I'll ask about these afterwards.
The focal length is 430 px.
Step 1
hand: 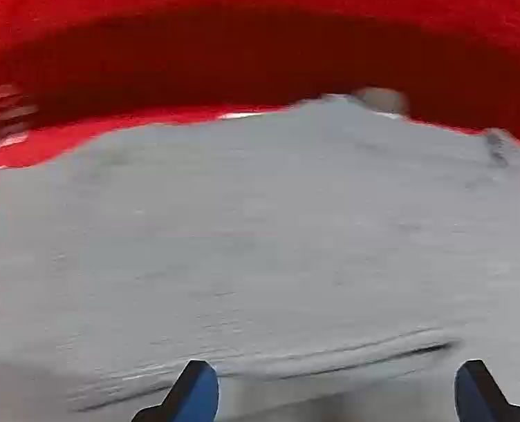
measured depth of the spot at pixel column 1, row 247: 8 inches.
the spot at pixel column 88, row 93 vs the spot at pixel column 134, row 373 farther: The spot at pixel column 88, row 93.
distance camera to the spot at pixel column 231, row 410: 6 inches.
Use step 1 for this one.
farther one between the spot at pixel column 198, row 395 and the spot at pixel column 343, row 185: The spot at pixel column 343, row 185.
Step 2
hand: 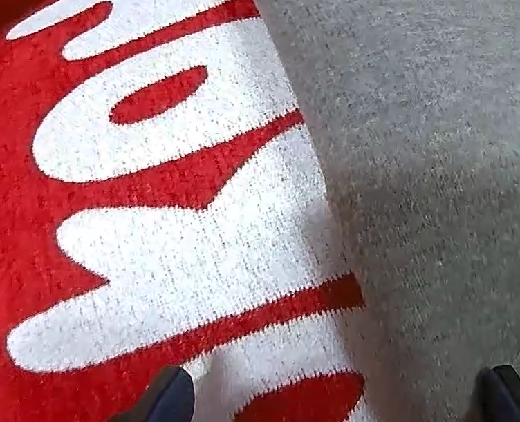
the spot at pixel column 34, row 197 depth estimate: 7 inches.
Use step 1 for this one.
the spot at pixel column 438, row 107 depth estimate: 11 inches.
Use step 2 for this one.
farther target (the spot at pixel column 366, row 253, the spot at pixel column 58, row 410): The spot at pixel column 58, row 410.
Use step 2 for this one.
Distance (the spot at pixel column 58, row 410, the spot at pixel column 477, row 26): 9 inches.
